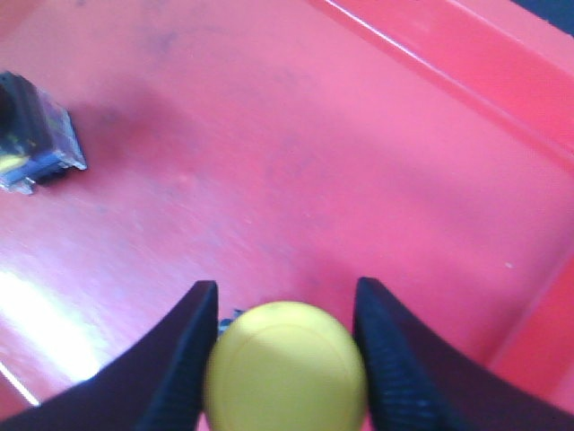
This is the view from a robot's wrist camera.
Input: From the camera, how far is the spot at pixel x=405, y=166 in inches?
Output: approximately 8.1 in
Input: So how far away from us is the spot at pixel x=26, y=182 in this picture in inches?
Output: approximately 7.3 in
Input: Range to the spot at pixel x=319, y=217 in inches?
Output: approximately 7.9 in
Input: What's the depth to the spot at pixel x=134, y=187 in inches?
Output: approximately 8.2 in
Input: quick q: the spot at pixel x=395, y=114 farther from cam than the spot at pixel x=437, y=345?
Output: yes
